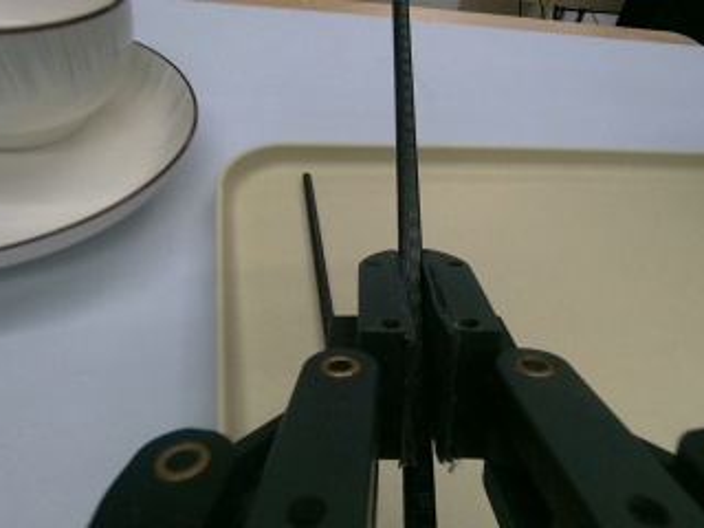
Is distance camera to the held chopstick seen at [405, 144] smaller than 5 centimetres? no
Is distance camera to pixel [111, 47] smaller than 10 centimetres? no
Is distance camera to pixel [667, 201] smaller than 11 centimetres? no
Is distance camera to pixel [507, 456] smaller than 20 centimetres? yes
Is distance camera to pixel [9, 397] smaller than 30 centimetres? yes
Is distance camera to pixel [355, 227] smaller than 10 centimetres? no
